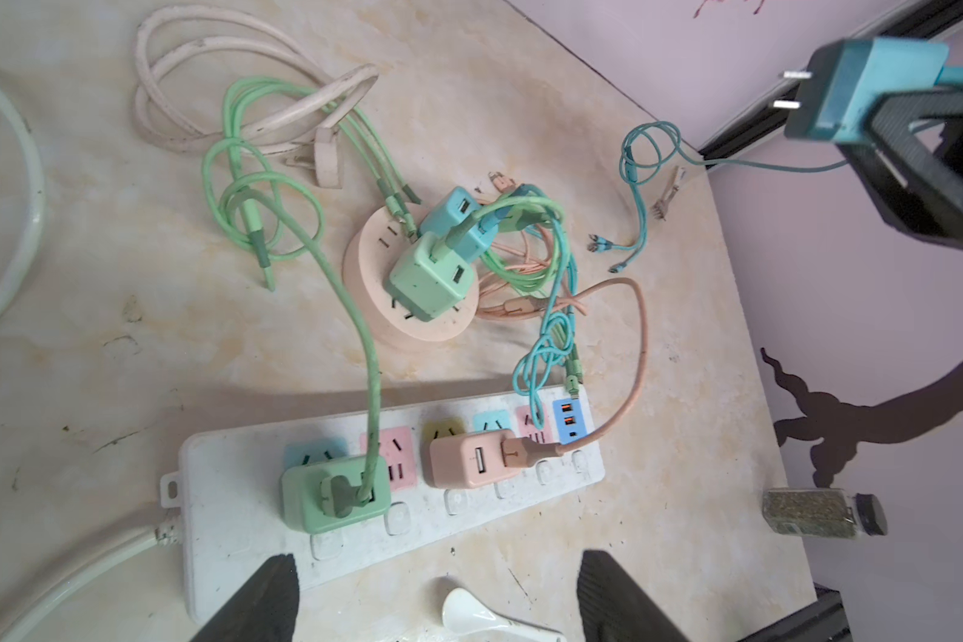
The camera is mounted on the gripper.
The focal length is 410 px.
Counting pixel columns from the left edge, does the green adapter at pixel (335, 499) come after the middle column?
no
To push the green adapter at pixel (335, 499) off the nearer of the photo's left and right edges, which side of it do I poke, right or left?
right
